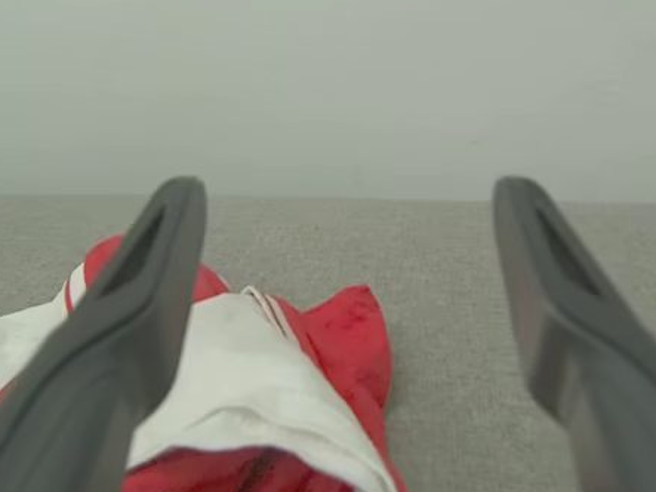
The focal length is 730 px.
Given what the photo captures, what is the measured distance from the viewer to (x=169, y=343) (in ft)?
0.29

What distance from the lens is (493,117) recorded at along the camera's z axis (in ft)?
2.00

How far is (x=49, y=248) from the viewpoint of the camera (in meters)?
0.45

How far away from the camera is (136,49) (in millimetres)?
633

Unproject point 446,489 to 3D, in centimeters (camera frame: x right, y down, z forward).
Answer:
(4.2, 8.6, 26.8)

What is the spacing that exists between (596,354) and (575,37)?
0.55 m

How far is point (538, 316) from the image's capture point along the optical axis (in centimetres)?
8.6

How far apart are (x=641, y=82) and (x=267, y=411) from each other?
0.51 m

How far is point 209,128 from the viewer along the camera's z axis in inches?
25.96

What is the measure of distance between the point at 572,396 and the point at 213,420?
0.11 meters

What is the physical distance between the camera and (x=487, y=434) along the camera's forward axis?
28.9 centimetres

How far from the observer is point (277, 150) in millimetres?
659

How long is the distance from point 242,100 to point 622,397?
595 millimetres

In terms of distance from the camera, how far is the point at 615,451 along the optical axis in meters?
0.07

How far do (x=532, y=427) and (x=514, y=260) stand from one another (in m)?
0.21

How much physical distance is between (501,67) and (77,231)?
0.36 metres

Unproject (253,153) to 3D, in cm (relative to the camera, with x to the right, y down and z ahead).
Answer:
(-6.9, -8.7, 66.4)

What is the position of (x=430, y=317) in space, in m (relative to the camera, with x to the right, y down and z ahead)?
(0.049, 0.034, 0.354)
